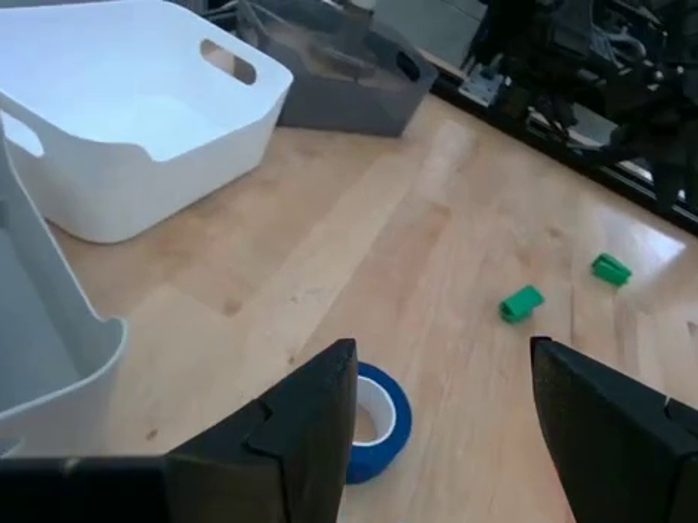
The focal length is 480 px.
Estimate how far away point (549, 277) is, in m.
0.47
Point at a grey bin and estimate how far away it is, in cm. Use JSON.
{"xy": [361, 98], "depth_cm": 48.9}
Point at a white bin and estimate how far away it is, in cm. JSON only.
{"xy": [138, 127], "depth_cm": 38.3}
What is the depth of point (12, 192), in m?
0.25
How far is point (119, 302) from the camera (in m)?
0.27
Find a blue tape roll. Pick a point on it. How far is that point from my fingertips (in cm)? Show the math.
Where the fingertips would meet: pixel (441, 354), depth: about 11.0 cm
Blue tape roll: pixel (374, 452), depth: about 23.9 cm
Forward = object depth - fingertip depth = 23.9 - 11.0 = 12.9 cm
Right of the fingertips: about -2.1 cm
Down from the fingertips: about 7.2 cm
Straight-line distance = sqrt(forward^2 + right^2 + down^2) = sqrt(12.9^2 + (-2.1)^2 + 7.2^2) = 14.9 cm
